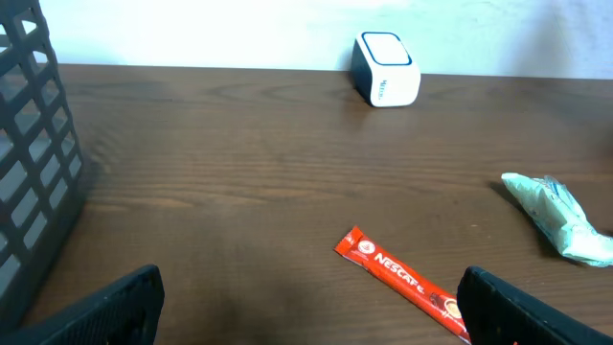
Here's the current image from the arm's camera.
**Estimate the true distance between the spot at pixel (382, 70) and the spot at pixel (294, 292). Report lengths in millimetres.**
~365 millimetres

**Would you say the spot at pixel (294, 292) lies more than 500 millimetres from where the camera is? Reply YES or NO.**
NO

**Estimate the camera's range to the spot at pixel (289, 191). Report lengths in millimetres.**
~342 millimetres

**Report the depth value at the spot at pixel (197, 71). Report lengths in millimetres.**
~548 millimetres

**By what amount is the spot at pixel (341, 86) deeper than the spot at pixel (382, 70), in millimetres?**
~78 millimetres

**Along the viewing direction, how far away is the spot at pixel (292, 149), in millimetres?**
~400 millimetres

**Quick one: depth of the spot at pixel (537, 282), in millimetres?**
~284 millimetres

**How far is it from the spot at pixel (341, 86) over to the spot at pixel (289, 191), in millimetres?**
~290 millimetres

